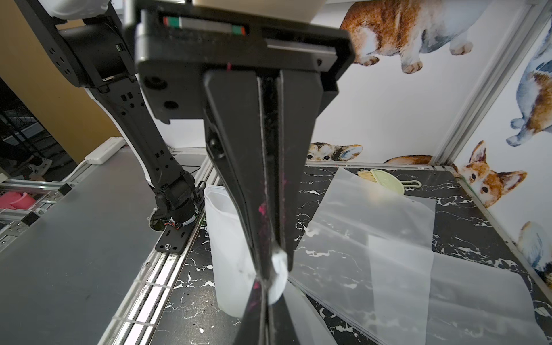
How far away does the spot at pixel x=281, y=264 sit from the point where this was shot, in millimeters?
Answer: approximately 87 mm
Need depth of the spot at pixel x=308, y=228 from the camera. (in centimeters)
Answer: approximately 48.1 cm
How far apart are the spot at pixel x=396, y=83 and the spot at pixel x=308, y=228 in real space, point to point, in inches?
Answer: approximately 17.2 in
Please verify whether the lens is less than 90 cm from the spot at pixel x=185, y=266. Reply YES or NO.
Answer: YES
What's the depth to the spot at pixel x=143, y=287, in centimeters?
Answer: approximately 41.2 cm
